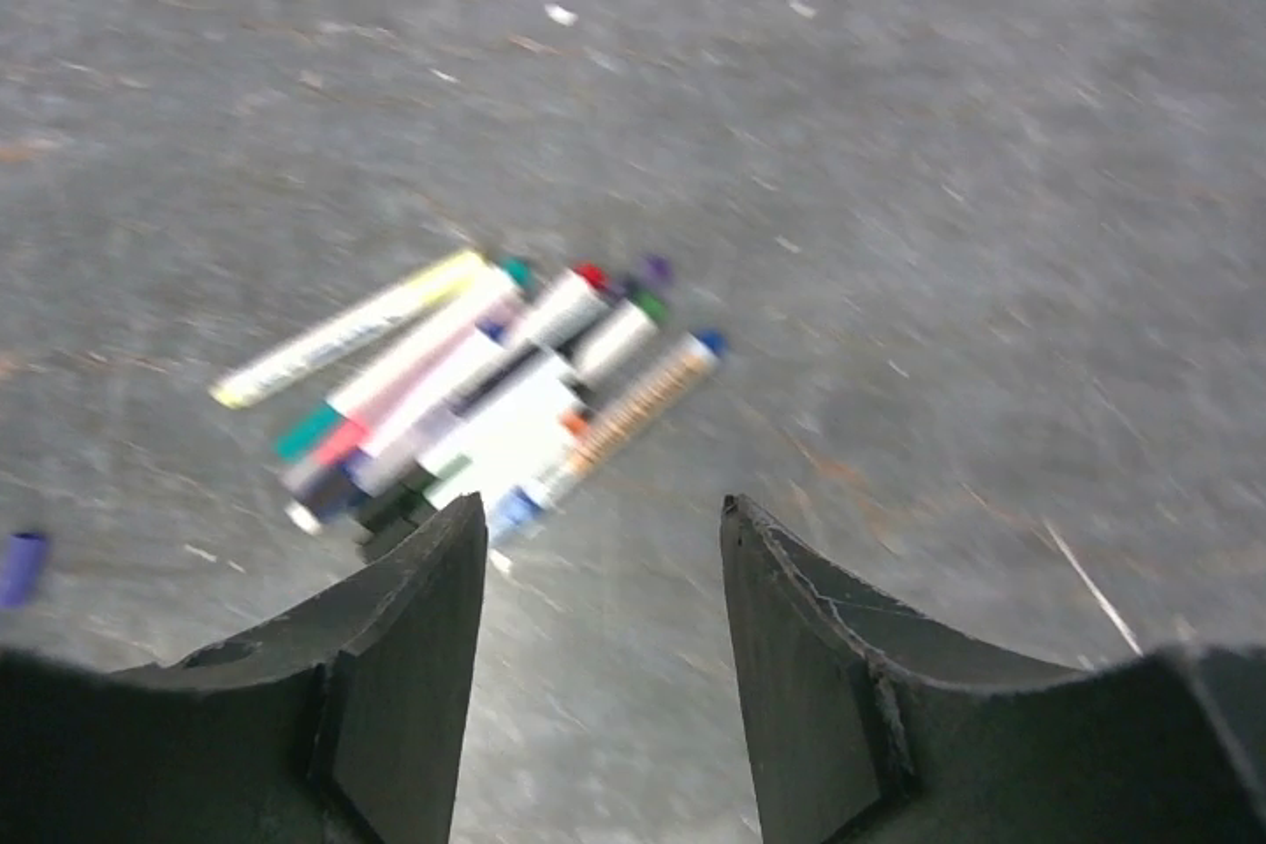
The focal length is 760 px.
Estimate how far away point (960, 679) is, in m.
0.06
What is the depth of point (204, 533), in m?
0.31
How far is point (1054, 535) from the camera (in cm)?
26.9
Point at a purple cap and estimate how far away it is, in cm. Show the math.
Pixel: (21, 563)
Edge pixels: (7, 607), (33, 532)
Span in pixels = sqrt((33 - 7)^2 + (607 - 532)^2) = 79 px
True span ≈ 3.4 cm
Depth = focal length * true span / span in pixels = 760 * 3.4 / 79 = 32.7 cm
